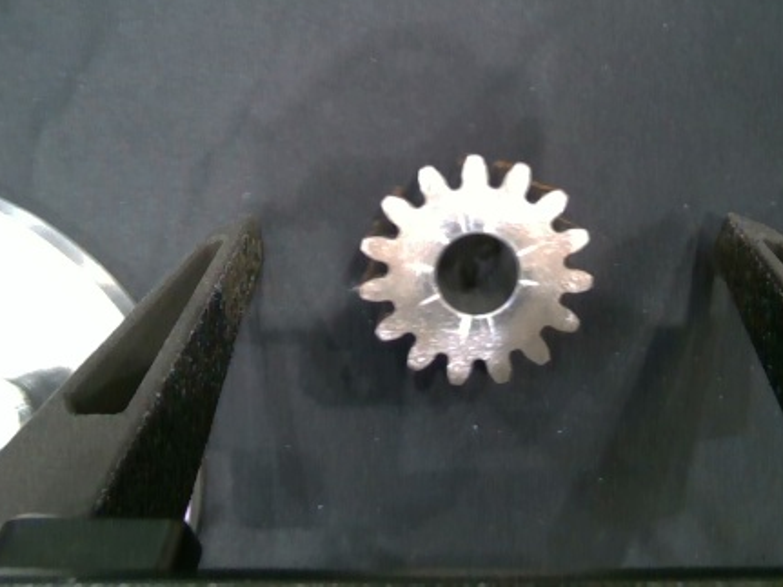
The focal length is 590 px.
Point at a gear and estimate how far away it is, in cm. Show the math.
Position in the image: (484, 211)
Edges: (470, 157), (479, 358)
Size in pixels = √((479 − 470)² + (358 − 157)²) = 201 px
True size ≈ 3.7 cm
Distance = focal length × true size / size in pixels = 590 × 3.7 / 201 = 10.9 cm
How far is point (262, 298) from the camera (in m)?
0.132
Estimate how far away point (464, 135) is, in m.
0.125
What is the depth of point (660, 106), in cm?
12.5
